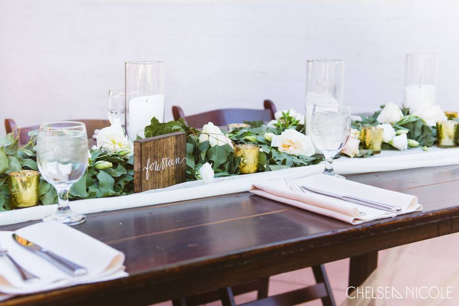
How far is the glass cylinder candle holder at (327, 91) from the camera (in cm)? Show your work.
Endpoints: (311, 59), (309, 136)
Physical size ≈ 20.8 cm
Size in the image = √((311 - 309)² + (136 - 59)²) = 77 px
Focal length ≈ 520 px
Depth = focal length · physical size / size in the image = 520 · 20.8 / 77 = 140.5 cm
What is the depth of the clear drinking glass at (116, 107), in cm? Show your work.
Endpoints: (122, 90), (123, 127)
Physical size ≈ 9.9 cm
Size in the image = √((123 - 122)² + (127 - 90)²) = 37 px
Depth = focal length · physical size / size in the image = 520 · 9.9 / 37 = 139.1 cm
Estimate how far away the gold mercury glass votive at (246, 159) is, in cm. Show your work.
Endpoints: (246, 144), (246, 174)
Physical size ≈ 7.0 cm
Size in the image = 174 - 144 = 30 px
Depth = focal length · physical size / size in the image = 520 · 7.0 / 30 = 121.3 cm
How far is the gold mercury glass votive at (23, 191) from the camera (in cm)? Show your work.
Endpoints: (23, 170), (23, 208)
Physical size ≈ 6.9 cm
Size in the image = 208 - 170 = 38 px
Depth = focal length · physical size / size in the image = 520 · 6.9 / 38 = 94.4 cm
